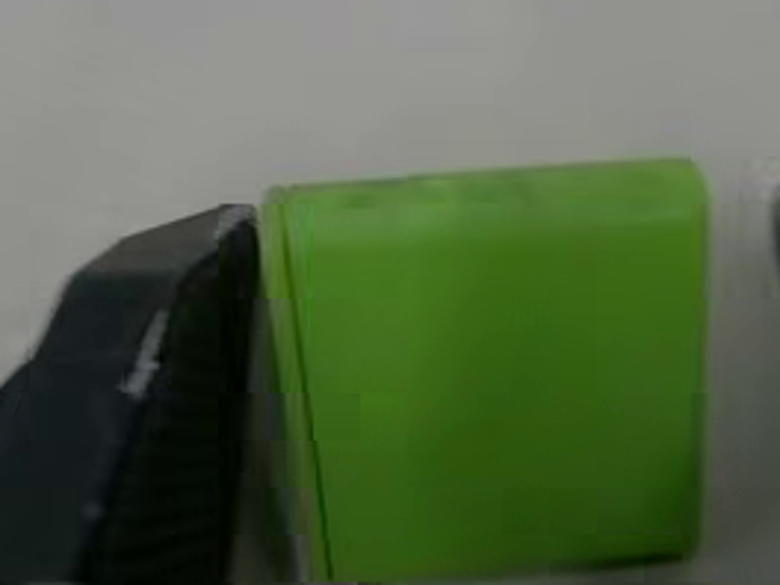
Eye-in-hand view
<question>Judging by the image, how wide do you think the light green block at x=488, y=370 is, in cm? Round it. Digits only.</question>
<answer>3</answer>
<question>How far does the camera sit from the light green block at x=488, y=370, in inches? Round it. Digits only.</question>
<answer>3</answer>
